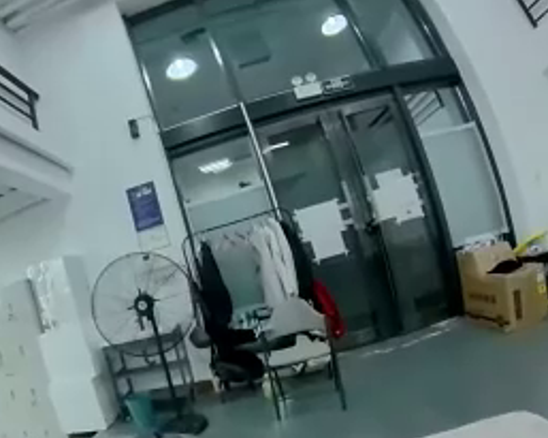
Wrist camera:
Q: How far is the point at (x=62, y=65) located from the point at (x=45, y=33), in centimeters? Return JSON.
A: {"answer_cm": 67.7}
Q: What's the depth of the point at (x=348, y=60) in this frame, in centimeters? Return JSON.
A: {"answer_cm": 411.8}
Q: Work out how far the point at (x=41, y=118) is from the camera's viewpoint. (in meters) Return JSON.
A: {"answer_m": 3.144}
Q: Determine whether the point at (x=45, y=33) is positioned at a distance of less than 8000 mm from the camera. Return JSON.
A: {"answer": true}
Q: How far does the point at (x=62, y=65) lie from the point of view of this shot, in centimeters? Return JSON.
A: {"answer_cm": 328.3}
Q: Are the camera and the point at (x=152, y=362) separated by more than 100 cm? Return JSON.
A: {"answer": true}
